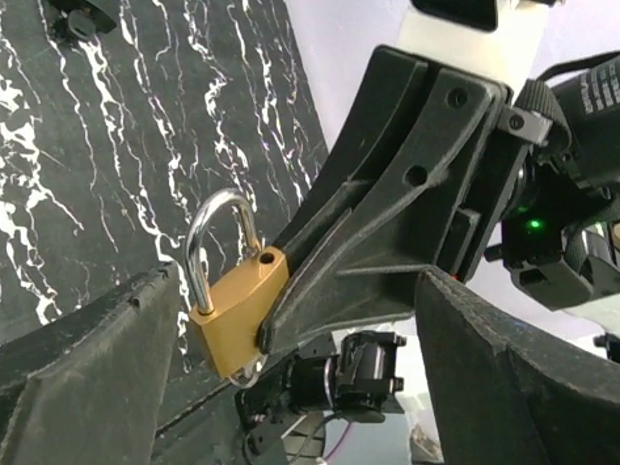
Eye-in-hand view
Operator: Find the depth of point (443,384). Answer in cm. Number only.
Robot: 12.0
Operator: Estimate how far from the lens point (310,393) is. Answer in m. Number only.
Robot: 0.636
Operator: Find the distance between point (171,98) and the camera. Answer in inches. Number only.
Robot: 23.5
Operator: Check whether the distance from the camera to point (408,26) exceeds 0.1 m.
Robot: yes
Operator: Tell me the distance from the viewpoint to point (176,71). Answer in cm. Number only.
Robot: 61.2
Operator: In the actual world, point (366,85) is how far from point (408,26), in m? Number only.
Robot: 0.037
